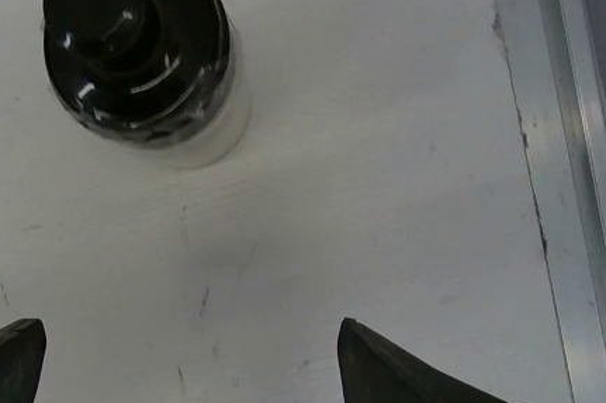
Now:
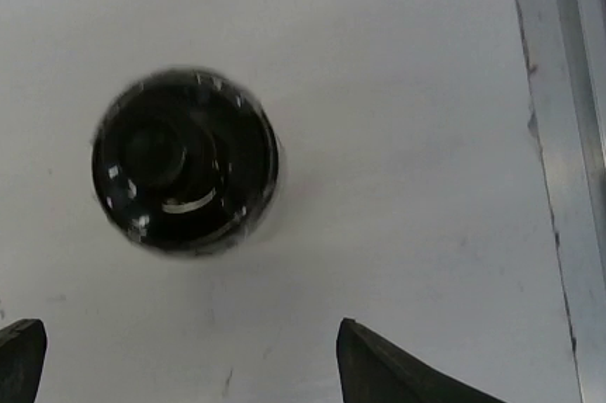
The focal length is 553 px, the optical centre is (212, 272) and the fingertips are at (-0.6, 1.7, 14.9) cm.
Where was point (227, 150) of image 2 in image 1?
[175, 29]
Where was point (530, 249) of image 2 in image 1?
[499, 152]
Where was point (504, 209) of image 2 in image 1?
[471, 113]
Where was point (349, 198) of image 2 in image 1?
[314, 109]
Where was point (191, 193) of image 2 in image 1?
[144, 73]
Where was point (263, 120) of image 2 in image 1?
out of view
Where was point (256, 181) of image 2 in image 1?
[206, 56]
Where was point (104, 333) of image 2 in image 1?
[80, 260]
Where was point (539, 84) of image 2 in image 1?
out of view
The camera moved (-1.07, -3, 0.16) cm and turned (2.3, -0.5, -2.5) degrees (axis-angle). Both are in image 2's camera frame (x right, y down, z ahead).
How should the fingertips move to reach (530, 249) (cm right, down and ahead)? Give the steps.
In image 1: (499, 152)
Lens distortion: small
With the camera's turn undone = (499, 152) rotated by (-2.3, 0.5, 2.5) degrees = (507, 187)
Disparity in y = 187 − 249 = -62 px
Pixels from centre = 187 − 272 = -85 px
Depth = (focal length × move down − pixels from centre × move ahead) ÷ disparity = (553 × (-3) − (-85) × 0.16) ÷ (-62) = (-1659 − (-13.6)) ÷ (-62) = -1645.4 ÷ (-62) = 26.5 cm
Right of the camera ≈ 15.4 cm
Down from the camera ≈ -1.1 cm
Offset = (right, down, depth) − fingertips = (15.4, -1.1, 26.5) − (-0.6, 1.7, 14.9) = (16.0, -2.8, 11.6) cm
If I closed now, would that point be between the fingertips? no
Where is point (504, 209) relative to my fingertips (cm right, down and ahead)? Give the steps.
In image 1: (471, 113)
Lens distortion: small
With the camera's turn undone = (471, 113) rotated by (-2.3, 0.5, 2.5) degrees = (480, 148)
Disparity in y = 148 − 209 = -61 px
Pixels from centre = 148 − 272 = -124 px
Depth = (focal length × move down − pixels from centre × move ahead) ÷ disparity = (553 × (-3) − (-124) × 0.16) ÷ (-61) = (-1659 − (-19.84)) ÷ (-61) = -1639.16 ÷ (-61) = 26.9 cm
Right of the camera = (x − centre x) × depth ÷ focal length = (504 − 212) × 26.9 ÷ 553 = 14.2 cm
Down from the camera = (y − centre y) × depth ÷ focal length = (209 − 272) × 26.9 ÷ 553 = -3.1 cm
Offset = (right, down, depth) − fingertips = (14.2, -3.1, 26.9) − (-0.6, 1.7, 14.9) = (14.8, -4.8, 12.0) cm
If I closed now, would that point be between the fingertips? no
